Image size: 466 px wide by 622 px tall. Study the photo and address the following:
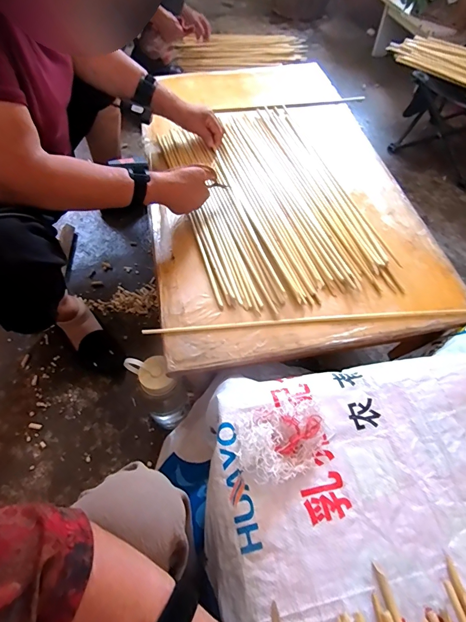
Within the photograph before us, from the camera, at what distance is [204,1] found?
181.1 cm

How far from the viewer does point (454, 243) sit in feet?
3.33

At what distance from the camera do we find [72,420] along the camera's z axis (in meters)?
0.77

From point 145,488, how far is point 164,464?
382 millimetres

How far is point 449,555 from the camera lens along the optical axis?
400 mm

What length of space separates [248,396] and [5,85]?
0.51m

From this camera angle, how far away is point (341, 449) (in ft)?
1.51

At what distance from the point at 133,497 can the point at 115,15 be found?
3.630 feet

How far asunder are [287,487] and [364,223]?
0.54m

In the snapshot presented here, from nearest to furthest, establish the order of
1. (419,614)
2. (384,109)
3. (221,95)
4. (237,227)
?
(419,614) < (237,227) < (221,95) < (384,109)

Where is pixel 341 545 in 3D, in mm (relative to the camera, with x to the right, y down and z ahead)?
(118, 256, 407)

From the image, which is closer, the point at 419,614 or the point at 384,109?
the point at 419,614

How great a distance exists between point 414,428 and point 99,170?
57.1cm

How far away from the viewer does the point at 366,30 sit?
164.2cm

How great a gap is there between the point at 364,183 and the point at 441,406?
53.0cm

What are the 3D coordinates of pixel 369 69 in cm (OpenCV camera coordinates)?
(55.7, -98.1, 152.0)

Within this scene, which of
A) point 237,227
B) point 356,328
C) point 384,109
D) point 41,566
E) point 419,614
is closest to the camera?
point 41,566

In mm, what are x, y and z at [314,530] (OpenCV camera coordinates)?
(90, 242, 413)

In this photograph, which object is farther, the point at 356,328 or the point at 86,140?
the point at 86,140

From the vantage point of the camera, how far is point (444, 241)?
3.333 ft

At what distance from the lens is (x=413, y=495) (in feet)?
1.42

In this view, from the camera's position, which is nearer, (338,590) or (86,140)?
(338,590)

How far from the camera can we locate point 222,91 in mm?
1001
